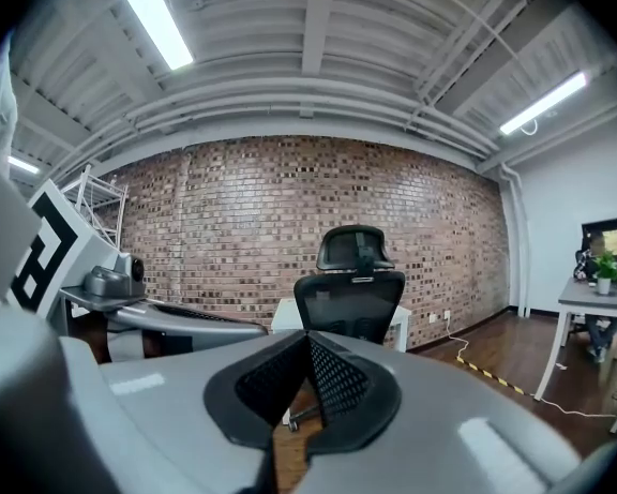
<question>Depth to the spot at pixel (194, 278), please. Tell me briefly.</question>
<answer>In this image, the depth of the spot at pixel (194, 278) is roughly 127.9cm.</answer>
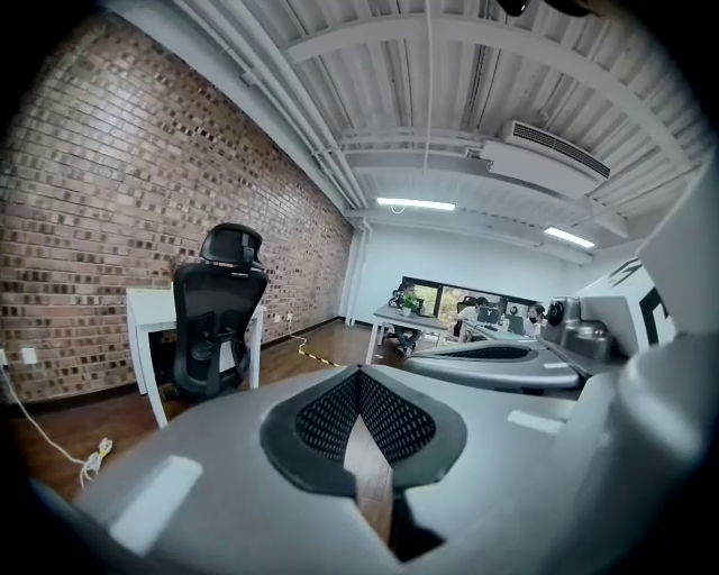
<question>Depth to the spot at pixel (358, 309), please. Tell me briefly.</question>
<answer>In this image, the depth of the spot at pixel (358, 309) is roughly 392.4cm.</answer>
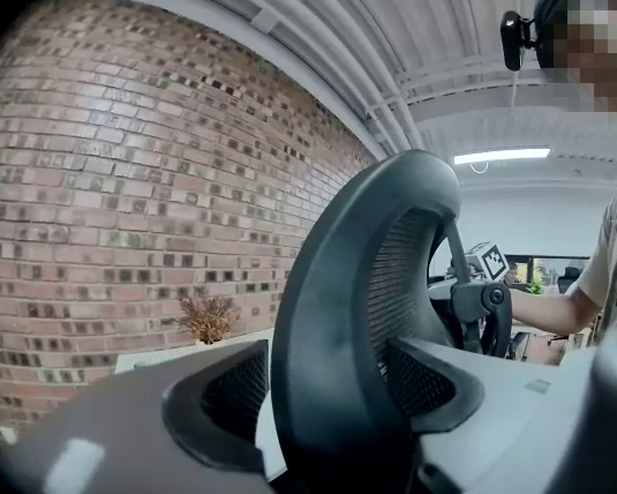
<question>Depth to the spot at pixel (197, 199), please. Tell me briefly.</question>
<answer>In this image, the depth of the spot at pixel (197, 199) is roughly 64.4cm.</answer>
